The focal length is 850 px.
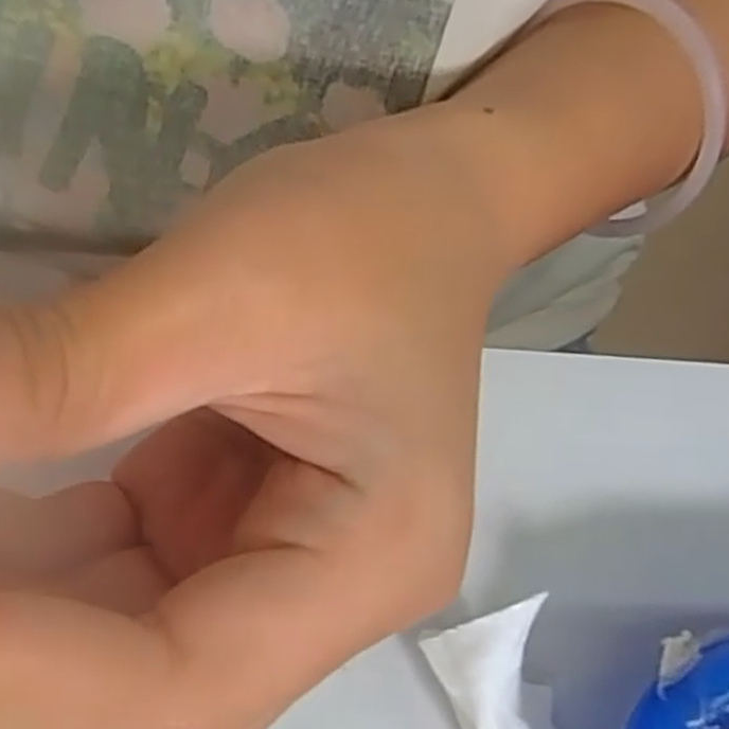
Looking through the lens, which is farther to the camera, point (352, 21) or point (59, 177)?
point (59, 177)

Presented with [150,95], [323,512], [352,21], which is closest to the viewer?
[323,512]

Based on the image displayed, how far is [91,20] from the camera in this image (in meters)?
0.222

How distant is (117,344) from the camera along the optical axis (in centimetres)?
9.9

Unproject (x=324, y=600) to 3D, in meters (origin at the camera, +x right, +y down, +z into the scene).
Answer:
(-0.005, 0.027, 0.094)

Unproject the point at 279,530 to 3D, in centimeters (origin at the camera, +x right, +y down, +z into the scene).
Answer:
(-1.1, 2.0, 10.0)

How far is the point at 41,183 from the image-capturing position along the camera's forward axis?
0.240 metres

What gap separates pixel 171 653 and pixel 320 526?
0.078 ft

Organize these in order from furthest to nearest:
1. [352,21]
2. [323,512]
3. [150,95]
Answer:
[150,95] > [352,21] > [323,512]

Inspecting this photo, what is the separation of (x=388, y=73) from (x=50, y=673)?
16.2 cm

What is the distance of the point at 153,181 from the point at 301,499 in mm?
157

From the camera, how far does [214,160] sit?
9.19 inches

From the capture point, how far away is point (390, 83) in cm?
20.5

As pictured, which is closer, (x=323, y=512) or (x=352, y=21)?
(x=323, y=512)

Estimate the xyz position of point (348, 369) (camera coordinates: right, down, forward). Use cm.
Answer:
(-0.3, 0.1, 11.0)

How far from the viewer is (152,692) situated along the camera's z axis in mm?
80

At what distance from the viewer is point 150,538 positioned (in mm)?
122

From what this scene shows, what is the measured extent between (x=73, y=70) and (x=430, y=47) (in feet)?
0.309

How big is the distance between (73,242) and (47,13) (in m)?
0.057

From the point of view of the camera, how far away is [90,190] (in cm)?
24.0

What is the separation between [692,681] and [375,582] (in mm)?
60

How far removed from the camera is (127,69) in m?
0.227

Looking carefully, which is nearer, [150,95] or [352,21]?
[352,21]
